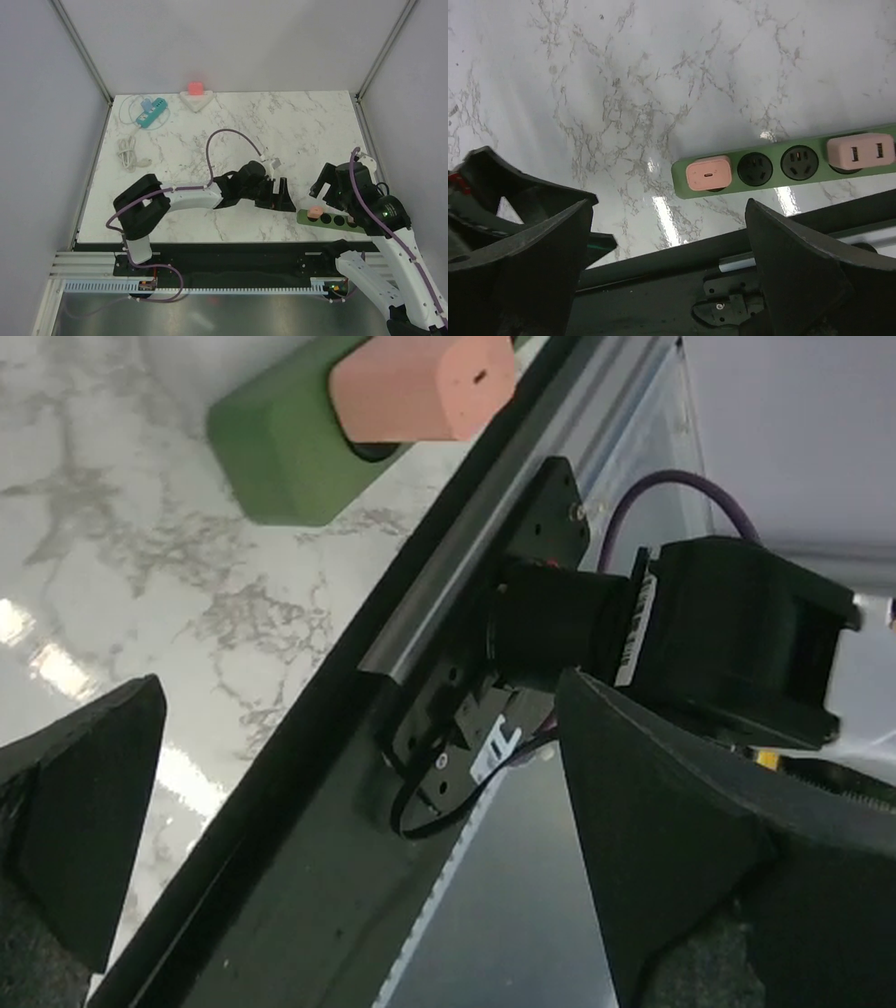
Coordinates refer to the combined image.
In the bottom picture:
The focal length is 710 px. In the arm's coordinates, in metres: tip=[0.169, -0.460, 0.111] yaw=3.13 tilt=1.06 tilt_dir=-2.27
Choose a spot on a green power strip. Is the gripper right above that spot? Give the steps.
Green power strip: at (292, 437)
Where the gripper would land: (113, 637)
Offset right in the image ~ 0.045 m
Offset up in the image ~ 0.061 m
Image right, in the arm's axes = (cos(yaw), sin(yaw)) = (cos(3.13), sin(3.13)) = (-1.000, 0.012)
Image up, in the arm's axes = (-sin(yaw), cos(yaw)) = (-0.012, -1.000)
Move = offset right * image right + offset up * image up = 0.045 * (-1.000, 0.012) + 0.061 * (-0.012, -1.000) = (-0.046, -0.060) m
Target = tip + move = (0.169, -0.460) + (-0.046, -0.060) = (0.123, -0.520) m
Distance to move = sqrt((-0.046)**2 + (-0.060)**2) = 0.076 m
Lined up (within 0.02 m)? 0.076 >= 0.02, so no
